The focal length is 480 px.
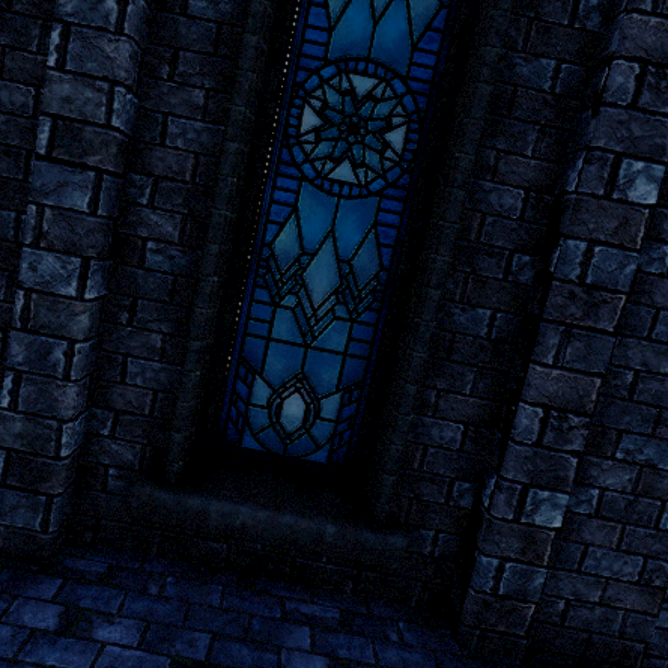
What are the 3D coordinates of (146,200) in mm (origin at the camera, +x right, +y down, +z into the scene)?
(-1150, -819, 2788)

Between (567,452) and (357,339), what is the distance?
1.40 m

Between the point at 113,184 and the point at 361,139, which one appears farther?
the point at 361,139

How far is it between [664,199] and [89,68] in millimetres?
3259

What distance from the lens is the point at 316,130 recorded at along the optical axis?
119 inches

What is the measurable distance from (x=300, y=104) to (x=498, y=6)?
4.05 ft

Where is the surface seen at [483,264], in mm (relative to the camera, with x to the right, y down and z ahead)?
(906, -446, 3036)

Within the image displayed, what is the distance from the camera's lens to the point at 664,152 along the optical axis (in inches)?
107

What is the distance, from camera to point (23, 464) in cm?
278

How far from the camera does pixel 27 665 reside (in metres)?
2.34

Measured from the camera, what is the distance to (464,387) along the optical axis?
3189 millimetres

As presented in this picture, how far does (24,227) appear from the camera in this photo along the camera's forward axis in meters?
2.51

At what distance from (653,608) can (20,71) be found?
5.08 metres

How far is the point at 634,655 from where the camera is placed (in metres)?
3.42

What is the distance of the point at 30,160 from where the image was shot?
8.80ft

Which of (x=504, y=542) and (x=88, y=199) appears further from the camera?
(x=504, y=542)

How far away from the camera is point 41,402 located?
272 centimetres

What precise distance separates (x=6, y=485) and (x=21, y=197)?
174 cm

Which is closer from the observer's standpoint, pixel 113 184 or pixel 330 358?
pixel 113 184

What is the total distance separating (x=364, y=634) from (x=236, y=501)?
3.62ft

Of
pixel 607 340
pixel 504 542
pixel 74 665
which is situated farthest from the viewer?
pixel 504 542

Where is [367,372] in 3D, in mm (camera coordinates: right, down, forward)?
(215, 246, 3368)

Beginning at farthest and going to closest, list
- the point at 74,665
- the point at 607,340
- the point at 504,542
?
1. the point at 504,542
2. the point at 607,340
3. the point at 74,665
